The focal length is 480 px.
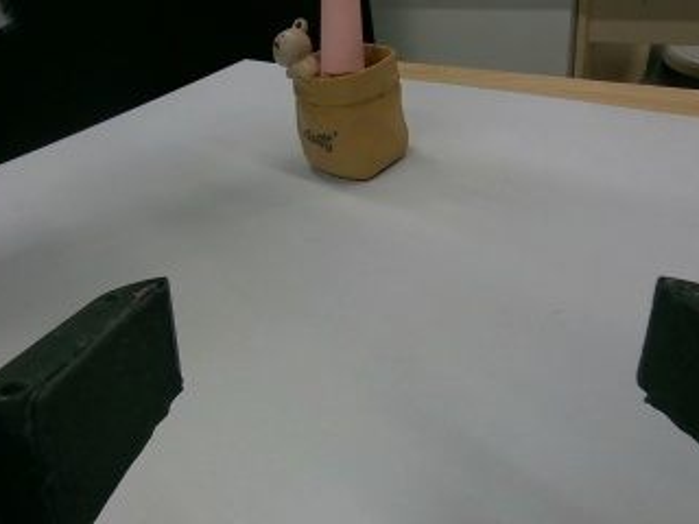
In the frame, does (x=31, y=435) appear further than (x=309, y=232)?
No

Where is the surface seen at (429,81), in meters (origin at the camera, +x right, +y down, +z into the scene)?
(0.090, -0.203, 0.530)

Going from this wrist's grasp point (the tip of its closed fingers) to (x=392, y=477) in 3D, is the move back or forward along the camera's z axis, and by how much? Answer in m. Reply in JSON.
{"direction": "forward", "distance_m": 0.060}

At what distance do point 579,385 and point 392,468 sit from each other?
80mm

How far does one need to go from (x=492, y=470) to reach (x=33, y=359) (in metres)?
0.150

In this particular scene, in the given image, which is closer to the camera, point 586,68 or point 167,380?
point 167,380

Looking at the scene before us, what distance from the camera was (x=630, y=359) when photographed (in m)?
0.187

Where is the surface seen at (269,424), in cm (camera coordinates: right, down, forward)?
(-3.3, 6.9, 20.1)

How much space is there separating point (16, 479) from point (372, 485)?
13.4cm

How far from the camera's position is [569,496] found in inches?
6.04

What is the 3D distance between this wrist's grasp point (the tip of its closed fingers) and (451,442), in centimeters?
9.3

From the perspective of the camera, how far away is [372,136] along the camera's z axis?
328 mm

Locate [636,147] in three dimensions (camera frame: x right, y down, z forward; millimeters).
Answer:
(192, -77, 310)

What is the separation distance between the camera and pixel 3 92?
0.920 metres

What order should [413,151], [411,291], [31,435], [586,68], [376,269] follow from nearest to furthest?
[31,435]
[411,291]
[376,269]
[413,151]
[586,68]

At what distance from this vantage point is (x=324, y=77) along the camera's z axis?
1.013 feet

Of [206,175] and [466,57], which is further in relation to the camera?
[466,57]

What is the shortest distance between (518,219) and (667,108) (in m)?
0.205

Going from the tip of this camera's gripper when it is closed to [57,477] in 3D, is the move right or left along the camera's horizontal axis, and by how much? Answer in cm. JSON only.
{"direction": "left", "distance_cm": 4.9}

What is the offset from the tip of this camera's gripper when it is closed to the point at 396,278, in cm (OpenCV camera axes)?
(1.3, 0.2, 14.5)

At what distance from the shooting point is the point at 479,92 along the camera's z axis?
0.435m

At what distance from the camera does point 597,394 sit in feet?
0.587

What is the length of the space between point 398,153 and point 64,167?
36.6cm

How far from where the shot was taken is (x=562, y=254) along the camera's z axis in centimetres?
24.4

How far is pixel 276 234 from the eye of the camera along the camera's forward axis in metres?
0.317

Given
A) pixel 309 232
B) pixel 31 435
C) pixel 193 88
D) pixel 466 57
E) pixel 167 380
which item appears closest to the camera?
pixel 31 435

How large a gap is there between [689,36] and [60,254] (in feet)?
4.782
